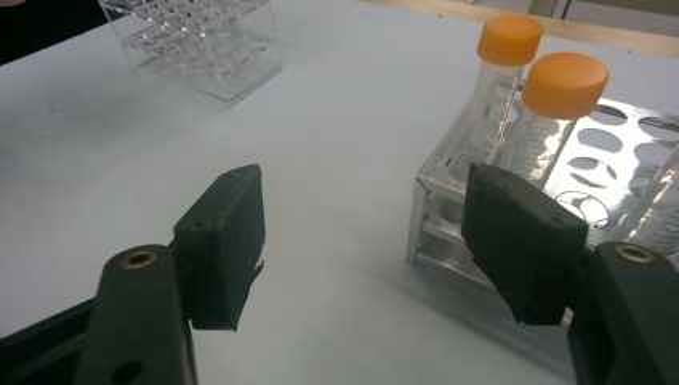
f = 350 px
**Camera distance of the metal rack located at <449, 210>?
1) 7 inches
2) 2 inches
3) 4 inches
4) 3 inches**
1) 7 inches

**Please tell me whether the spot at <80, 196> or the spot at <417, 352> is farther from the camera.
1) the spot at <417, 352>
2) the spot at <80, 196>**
2) the spot at <80, 196>

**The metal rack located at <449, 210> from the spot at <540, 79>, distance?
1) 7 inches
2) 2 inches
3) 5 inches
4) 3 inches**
4) 3 inches

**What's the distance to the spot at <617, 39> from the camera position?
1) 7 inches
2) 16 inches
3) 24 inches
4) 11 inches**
2) 16 inches

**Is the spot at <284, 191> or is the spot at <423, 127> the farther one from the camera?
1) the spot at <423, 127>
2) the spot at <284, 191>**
1) the spot at <423, 127>

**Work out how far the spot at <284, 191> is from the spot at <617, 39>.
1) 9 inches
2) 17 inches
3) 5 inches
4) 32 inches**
2) 17 inches

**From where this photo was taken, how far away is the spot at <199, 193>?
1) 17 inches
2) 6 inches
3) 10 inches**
3) 10 inches

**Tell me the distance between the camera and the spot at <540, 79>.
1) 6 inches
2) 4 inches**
2) 4 inches

